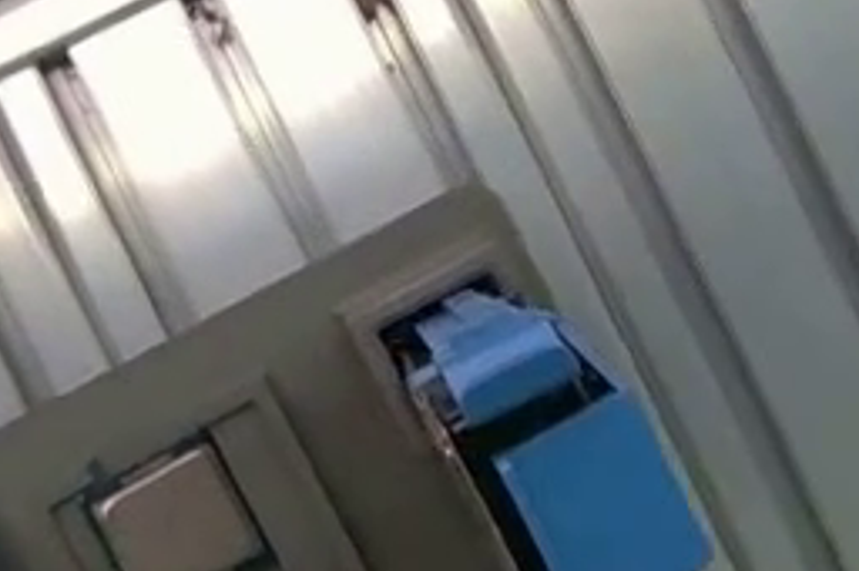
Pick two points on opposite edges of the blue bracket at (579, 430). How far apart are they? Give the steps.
Real size ≈ 2.0 cm
Opposite edges: (505, 484), (627, 396)
Size in pixels = sqrt((627 - 505)^2 + (484 - 396)^2) = 150 px
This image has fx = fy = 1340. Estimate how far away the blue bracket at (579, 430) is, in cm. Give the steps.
Depth = focal length * real size / size in pixels = 1340 * 2.0 / 150 = 17.9 cm
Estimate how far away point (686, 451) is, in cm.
33.9
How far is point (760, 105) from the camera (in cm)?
34.4
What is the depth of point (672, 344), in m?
0.339
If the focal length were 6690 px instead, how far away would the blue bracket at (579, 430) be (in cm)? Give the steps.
Depth = focal length * real size / size in pixels = 6690 * 2.0 / 150 = 89.2 cm
